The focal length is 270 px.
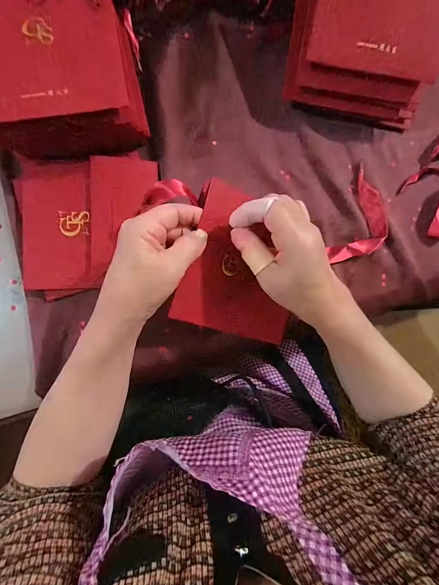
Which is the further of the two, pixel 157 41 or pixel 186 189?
pixel 157 41

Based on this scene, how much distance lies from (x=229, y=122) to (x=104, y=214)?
0.620 feet

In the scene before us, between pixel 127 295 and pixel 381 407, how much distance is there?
29.6 centimetres

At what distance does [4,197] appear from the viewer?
299 mm

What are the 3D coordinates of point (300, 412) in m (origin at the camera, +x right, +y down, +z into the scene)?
(0.122, 0.182, 0.409)

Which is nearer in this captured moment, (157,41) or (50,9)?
(50,9)

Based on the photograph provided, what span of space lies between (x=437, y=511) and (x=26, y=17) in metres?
0.52

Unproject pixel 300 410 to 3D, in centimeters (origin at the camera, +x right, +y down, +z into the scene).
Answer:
(12.4, 18.1, 41.5)

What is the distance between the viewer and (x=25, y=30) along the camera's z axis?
0.799 feet

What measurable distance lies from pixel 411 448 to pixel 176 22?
533 millimetres

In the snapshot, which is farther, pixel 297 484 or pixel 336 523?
pixel 297 484

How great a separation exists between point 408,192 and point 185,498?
16.47 inches

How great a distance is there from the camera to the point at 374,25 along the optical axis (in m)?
0.27

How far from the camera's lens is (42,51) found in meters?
0.25

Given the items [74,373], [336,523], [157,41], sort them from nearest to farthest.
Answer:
[336,523] < [74,373] < [157,41]

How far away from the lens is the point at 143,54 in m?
0.32

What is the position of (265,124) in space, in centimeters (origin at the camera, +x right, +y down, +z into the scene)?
(5.7, -20.7, 33.1)

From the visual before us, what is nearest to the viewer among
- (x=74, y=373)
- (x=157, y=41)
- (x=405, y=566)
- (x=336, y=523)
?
(x=405, y=566)

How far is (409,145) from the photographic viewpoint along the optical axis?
13.66 inches

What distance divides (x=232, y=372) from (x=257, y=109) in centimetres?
40.7

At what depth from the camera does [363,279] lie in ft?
1.09

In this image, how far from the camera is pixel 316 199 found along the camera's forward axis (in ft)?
1.08

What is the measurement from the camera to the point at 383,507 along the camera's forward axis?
0.21 metres
